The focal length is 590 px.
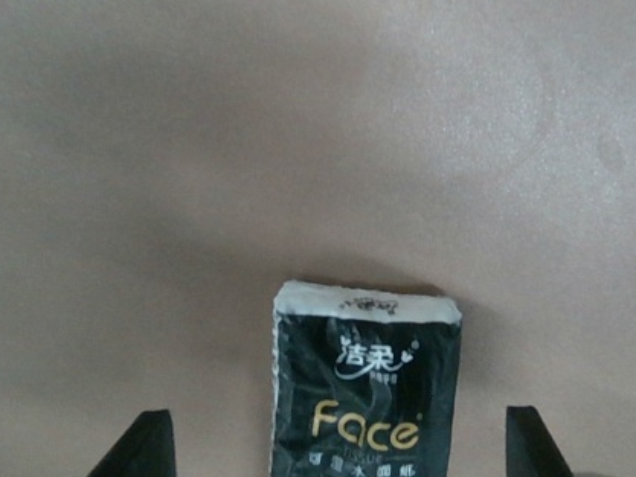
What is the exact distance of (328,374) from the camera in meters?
0.159

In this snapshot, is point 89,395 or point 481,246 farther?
point 89,395

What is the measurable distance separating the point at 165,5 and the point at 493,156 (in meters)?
0.103

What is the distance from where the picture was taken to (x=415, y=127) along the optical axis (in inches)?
6.64

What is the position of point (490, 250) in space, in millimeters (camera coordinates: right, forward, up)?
(52, 176, -4)

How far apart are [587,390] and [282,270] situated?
105mm

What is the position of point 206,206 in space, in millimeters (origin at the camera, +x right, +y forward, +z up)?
(-32, 179, 10)

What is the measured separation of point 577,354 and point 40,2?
0.190 m

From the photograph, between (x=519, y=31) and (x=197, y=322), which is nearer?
(x=519, y=31)

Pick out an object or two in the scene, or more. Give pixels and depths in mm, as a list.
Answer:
- black packet (362,430): 162 mm

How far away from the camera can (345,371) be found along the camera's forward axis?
15.8 cm

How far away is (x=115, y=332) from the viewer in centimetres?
19.1

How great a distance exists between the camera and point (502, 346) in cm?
18.3

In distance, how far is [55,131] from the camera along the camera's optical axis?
177 mm

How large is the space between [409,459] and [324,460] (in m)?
0.023

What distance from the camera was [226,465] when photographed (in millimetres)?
199

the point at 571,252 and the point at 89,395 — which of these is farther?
the point at 89,395

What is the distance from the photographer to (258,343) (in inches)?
7.41
